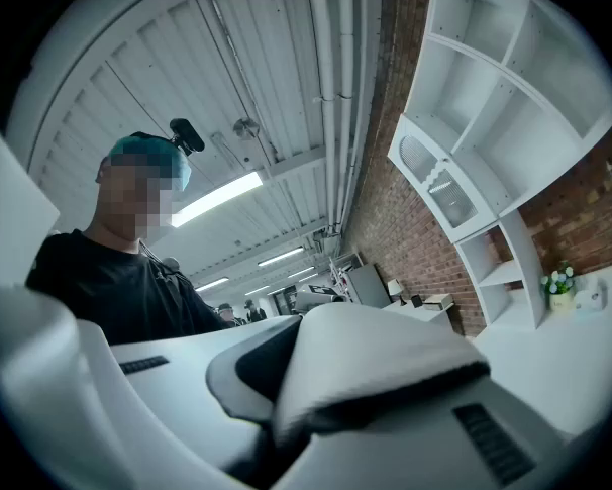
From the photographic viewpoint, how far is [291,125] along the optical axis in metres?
1.384

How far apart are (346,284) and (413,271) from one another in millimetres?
1328

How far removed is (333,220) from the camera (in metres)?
2.996

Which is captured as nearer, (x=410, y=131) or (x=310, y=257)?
(x=410, y=131)

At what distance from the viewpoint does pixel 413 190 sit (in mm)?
1095

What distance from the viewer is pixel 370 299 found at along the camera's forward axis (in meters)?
2.380

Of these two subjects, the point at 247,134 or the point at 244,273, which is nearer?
the point at 247,134

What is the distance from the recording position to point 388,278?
228.8cm

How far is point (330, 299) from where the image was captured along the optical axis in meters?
0.261

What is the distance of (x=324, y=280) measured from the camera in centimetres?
428.3

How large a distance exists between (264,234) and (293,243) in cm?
81.4

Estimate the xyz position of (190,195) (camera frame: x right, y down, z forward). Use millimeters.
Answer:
(-1519, -640, 1685)

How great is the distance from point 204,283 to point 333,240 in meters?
3.855

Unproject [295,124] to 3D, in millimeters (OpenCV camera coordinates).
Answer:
(-120, -1288, 1385)

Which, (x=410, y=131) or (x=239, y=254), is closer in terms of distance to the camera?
(x=410, y=131)

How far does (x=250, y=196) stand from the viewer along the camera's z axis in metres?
2.149

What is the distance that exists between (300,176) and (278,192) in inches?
16.83
